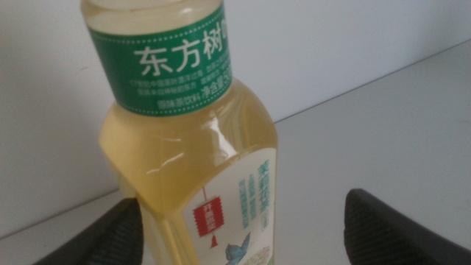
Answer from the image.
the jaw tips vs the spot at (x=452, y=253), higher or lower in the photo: Higher
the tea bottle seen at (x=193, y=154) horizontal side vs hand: Left
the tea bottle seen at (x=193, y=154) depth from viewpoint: 0.11 m
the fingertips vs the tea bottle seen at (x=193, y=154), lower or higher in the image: Lower
